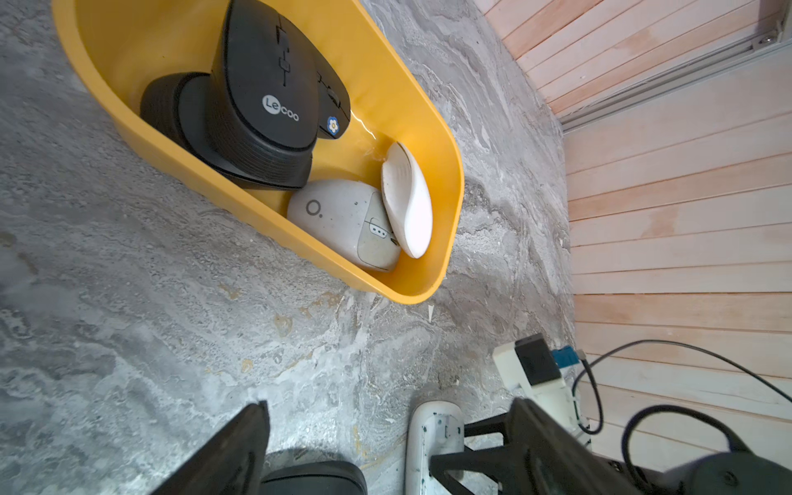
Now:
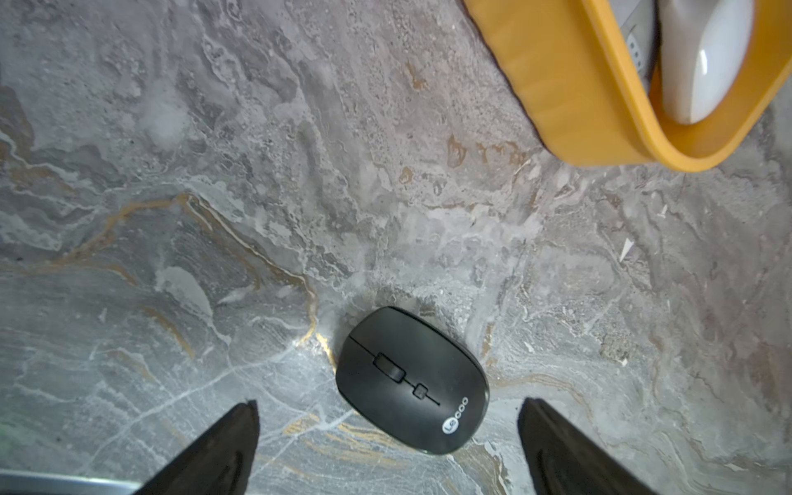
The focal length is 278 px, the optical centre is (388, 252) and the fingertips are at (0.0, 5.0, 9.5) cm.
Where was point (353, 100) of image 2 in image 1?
[178, 336]
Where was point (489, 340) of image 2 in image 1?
[358, 437]
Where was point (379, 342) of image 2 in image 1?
out of view
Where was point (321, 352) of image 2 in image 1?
out of view
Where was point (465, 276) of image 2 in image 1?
[323, 406]
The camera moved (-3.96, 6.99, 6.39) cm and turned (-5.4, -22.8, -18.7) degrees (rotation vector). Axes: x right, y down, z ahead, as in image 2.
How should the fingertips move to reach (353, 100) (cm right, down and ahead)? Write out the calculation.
Match in image 1: (178, 336)
Lens distortion: small, but non-square pixels can throw off triangulation
Estimated depth: about 13.9 cm
Right of the camera: about -1.8 cm
Down from the camera: about -7.2 cm
From the fingertips = (right, down, depth) - fingertips = (-1.8, -7.2, 13.9) - (0.0, 5.0, 9.5) = (-1.8, -12.2, 4.4) cm
If I closed now, would that point be between the fingertips? no
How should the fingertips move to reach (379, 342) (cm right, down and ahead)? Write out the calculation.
Match in image 1: out of view, so can't triangulate
Estimated depth: about 14.0 cm
Right of the camera: about -0.5 cm
Down from the camera: about 4.2 cm
From the fingertips = (right, down, depth) - fingertips = (-0.5, 4.2, 14.0) - (0.0, 5.0, 9.5) = (-0.5, -0.8, 4.5) cm
If I closed now, would that point be between the fingertips? no
